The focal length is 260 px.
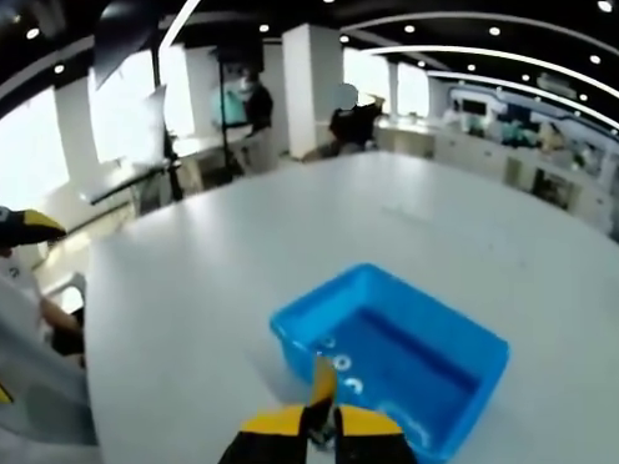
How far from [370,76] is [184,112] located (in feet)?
11.496

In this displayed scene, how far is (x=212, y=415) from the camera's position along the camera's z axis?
173 millimetres

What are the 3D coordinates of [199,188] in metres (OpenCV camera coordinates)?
(-1.164, -0.487, 2.630)

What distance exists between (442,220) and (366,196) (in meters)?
0.188

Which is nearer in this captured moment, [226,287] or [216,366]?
[216,366]

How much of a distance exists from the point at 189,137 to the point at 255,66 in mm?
2718

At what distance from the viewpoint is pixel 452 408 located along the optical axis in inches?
6.30

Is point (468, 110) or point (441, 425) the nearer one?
point (441, 425)

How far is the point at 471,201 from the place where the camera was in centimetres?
58.6

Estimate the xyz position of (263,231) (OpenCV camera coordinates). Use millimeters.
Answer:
(-82, -2, 473)

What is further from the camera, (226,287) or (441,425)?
(226,287)

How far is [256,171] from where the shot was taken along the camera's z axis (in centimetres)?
246.8

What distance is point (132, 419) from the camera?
0.158 metres

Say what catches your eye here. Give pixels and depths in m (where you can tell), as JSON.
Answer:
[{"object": "blue container", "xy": [442, 371], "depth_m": 0.195}, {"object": "tweezers", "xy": [320, 386]}]

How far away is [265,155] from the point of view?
2.504m

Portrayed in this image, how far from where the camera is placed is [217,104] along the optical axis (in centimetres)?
169.0

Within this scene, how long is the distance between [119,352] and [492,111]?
569.1 centimetres

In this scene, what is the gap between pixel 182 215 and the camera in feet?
1.956
